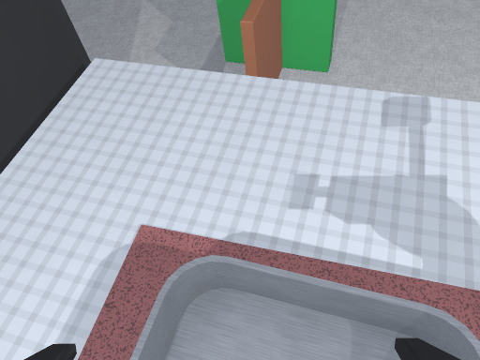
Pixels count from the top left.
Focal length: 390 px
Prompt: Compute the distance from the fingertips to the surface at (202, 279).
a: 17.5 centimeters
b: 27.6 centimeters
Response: b

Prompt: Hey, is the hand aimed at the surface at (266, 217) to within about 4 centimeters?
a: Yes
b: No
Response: b

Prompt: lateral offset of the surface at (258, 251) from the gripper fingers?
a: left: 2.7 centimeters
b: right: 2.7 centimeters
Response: b

